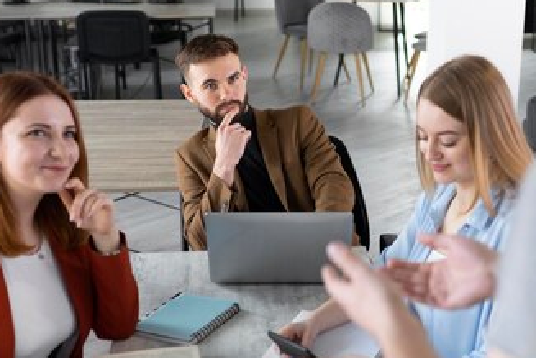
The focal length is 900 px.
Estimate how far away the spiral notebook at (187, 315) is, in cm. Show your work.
Opposite edges: (136, 331), (239, 307)
Real span ≈ 23.0 cm
Span in pixels = √((239 − 136)² + (331 − 307)²) = 106 px
Depth = focal length × real span / span in pixels = 900 × 23.0 / 106 = 195.3 cm
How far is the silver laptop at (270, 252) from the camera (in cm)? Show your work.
Opposite edges: (206, 242), (352, 242)
Real span ≈ 34.2 cm
Span in pixels = 352 − 206 = 146 px
Depth = focal length × real span / span in pixels = 900 × 34.2 / 146 = 210.8 cm
